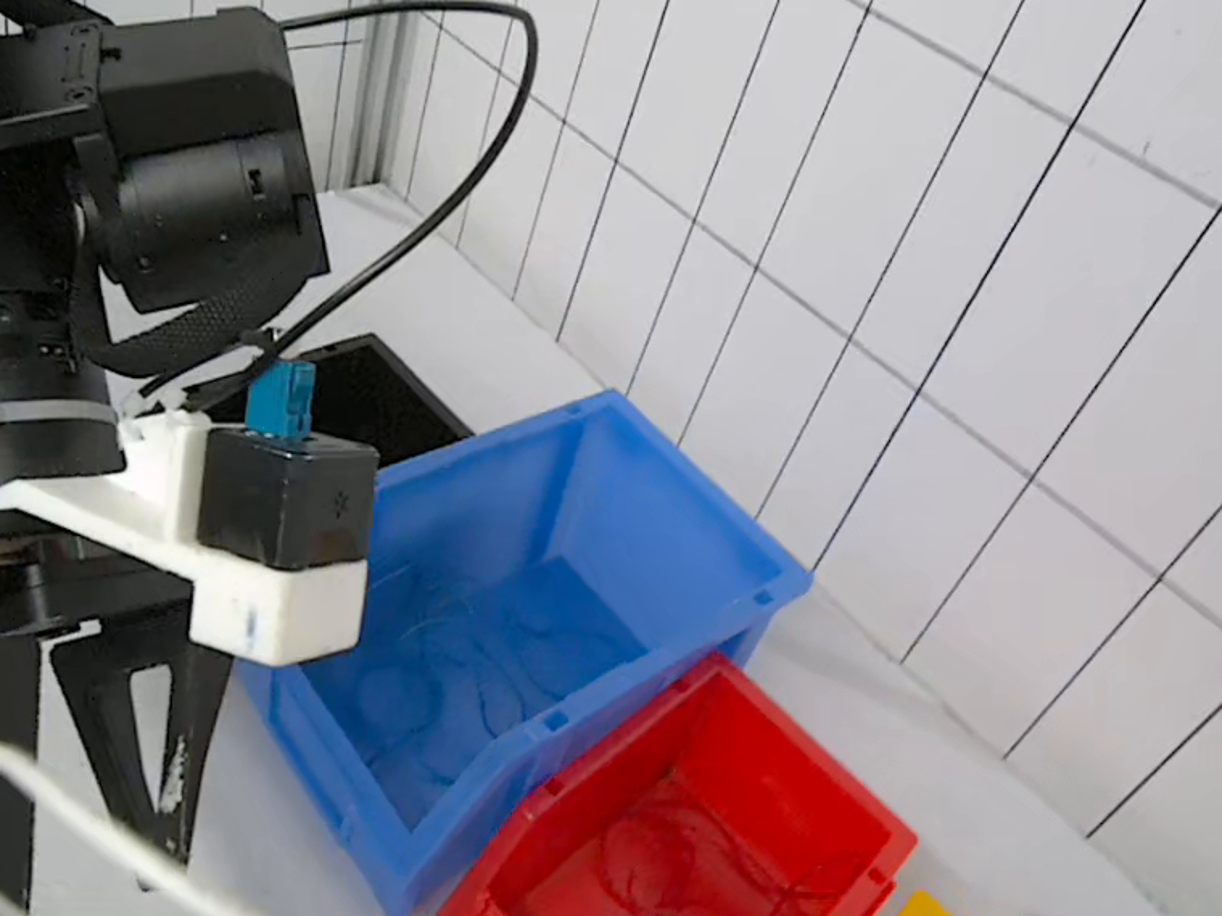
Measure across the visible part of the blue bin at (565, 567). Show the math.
Real size ≈ 24.9 cm
Edges: (297, 771), (694, 465)
Size in the image = √((694 - 297)² + (771 - 465)²) = 501 px
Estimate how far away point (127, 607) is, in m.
0.27
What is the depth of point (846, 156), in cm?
64.2
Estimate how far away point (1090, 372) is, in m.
0.56
